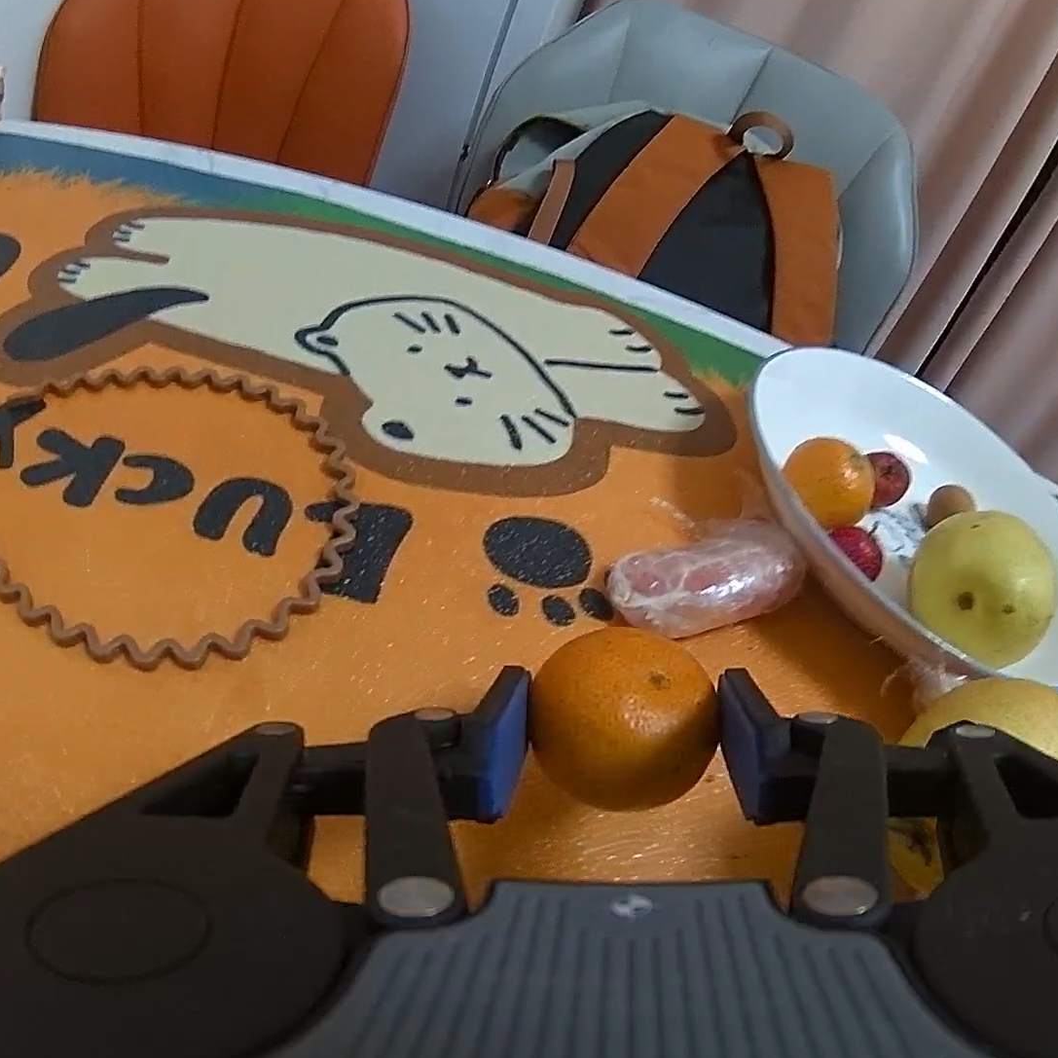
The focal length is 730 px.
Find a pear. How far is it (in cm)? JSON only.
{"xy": [984, 577], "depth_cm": 23.1}
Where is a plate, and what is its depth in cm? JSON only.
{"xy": [806, 392], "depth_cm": 33.4}
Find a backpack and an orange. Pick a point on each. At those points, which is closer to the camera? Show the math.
Backpack: pixel (665, 200), depth ≈ 61.3 cm
Orange: pixel (622, 705), depth ≈ 13.0 cm
Comparison: 13.0 < 61.3
Answer: orange
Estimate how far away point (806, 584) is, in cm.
27.9
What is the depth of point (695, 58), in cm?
68.6
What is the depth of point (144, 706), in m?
0.150
